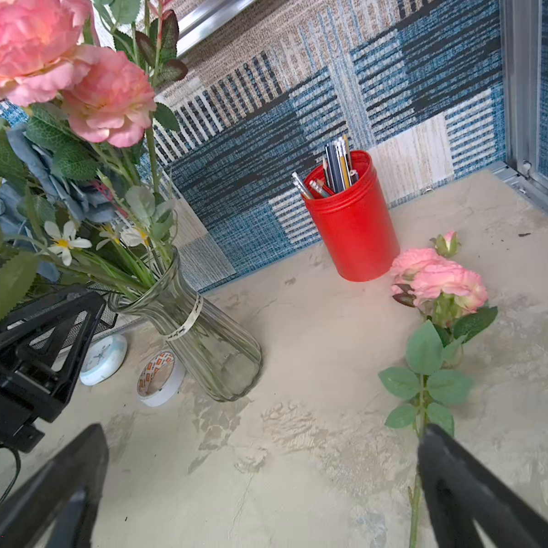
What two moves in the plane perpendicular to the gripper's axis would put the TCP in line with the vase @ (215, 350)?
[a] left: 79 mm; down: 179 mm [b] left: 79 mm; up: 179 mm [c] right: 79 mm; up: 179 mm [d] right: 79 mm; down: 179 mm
[a] left: 79 mm; down: 179 mm
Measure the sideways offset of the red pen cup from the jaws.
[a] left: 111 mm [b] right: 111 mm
[b] right: 111 mm
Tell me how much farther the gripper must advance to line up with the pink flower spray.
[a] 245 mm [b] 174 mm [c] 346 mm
[a] 245 mm
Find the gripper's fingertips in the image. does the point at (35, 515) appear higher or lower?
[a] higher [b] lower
[b] lower
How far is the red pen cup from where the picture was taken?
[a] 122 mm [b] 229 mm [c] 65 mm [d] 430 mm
[d] 430 mm
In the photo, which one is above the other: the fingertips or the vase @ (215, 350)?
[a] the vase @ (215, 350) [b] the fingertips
[a] the vase @ (215, 350)
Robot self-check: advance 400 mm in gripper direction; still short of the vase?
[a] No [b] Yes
[a] No
